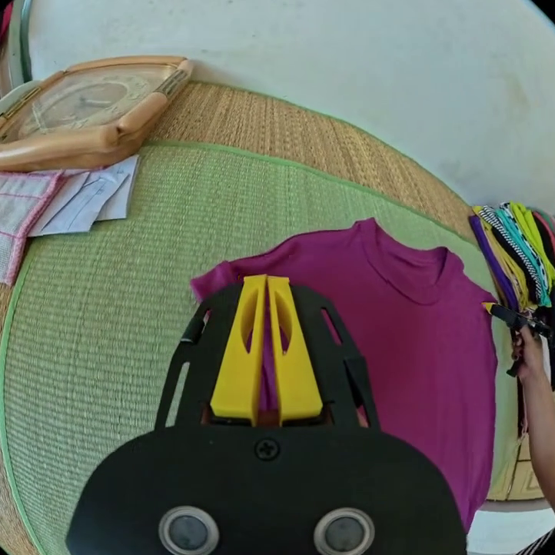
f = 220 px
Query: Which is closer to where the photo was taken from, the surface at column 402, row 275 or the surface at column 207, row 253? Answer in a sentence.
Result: In the depth comparison of the surface at column 402, row 275 and the surface at column 207, row 253, the closer one is the surface at column 207, row 253.
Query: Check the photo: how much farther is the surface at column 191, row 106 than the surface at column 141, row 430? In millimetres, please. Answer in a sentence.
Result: Measured from the camera, the surface at column 191, row 106 sits behind the surface at column 141, row 430 by 191mm.
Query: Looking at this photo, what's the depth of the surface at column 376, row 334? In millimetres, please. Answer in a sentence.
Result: The depth at the surface at column 376, row 334 is 253mm.
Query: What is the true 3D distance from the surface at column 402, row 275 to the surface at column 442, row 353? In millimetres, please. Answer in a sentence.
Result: The surface at column 442, row 353 lies at a distance from the surface at column 402, row 275 of about 152mm.
